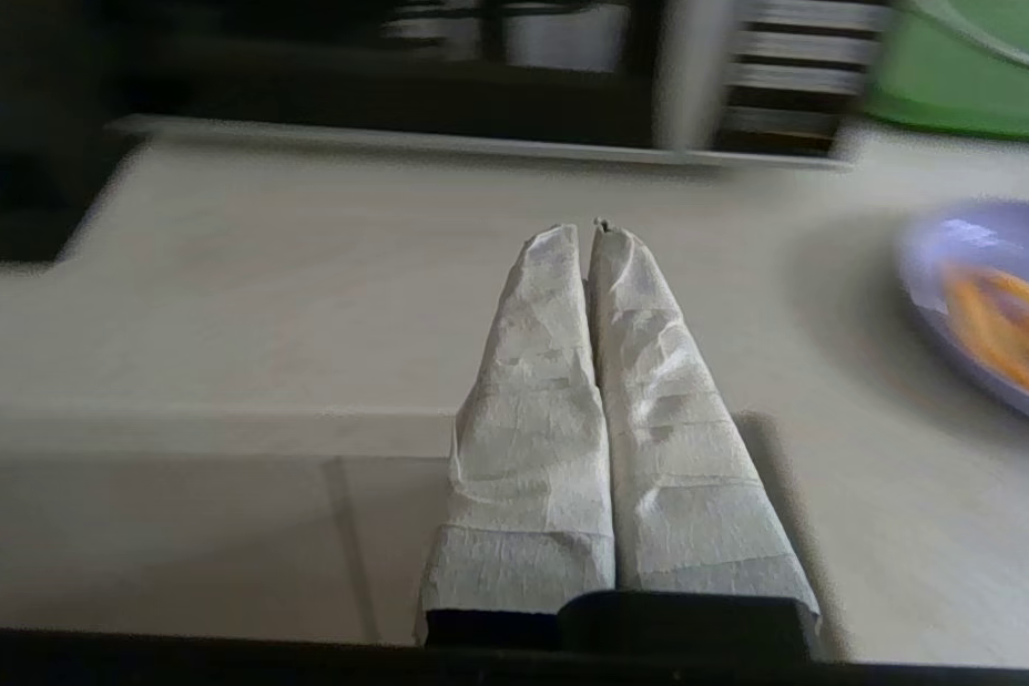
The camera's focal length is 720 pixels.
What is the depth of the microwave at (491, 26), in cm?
43.8
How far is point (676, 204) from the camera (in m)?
0.47
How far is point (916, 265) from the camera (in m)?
0.42
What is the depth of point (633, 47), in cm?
43.4
